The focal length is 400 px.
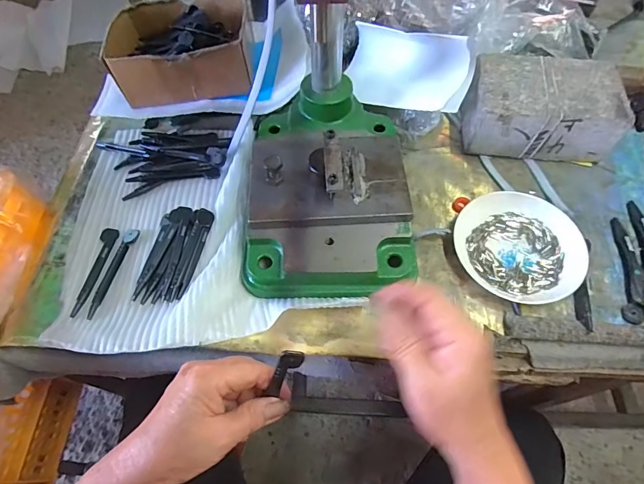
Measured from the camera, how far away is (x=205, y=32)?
475 mm

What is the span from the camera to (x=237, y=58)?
470 mm

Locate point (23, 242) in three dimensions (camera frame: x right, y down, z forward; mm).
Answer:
(-311, 1, 410)

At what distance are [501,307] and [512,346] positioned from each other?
3.5 cm

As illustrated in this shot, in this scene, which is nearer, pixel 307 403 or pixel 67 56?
pixel 307 403

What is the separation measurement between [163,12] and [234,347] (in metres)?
0.431

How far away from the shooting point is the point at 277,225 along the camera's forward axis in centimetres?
36.8

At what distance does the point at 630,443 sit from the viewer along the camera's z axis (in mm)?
798

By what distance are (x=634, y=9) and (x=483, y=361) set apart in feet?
2.007

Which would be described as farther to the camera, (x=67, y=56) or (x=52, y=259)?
(x=67, y=56)

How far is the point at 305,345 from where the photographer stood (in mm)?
349

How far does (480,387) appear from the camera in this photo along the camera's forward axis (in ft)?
0.798

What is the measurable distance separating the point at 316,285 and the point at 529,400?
303 mm

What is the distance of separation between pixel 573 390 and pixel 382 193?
0.322 meters

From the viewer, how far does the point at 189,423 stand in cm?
25.1

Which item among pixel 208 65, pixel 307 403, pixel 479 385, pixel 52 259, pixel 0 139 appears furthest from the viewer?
pixel 0 139

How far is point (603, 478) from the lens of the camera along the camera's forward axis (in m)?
0.765

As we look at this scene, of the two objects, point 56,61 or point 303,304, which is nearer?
point 303,304

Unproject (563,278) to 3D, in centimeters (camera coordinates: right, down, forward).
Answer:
(22.4, 3.4, 37.6)

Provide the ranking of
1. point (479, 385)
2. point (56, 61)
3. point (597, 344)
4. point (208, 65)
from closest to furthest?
point (479, 385) < point (597, 344) < point (208, 65) < point (56, 61)

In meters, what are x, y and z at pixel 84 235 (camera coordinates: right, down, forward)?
(-0.244, -0.007, 0.406)

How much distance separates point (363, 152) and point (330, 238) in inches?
3.88

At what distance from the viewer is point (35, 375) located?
1.195 feet
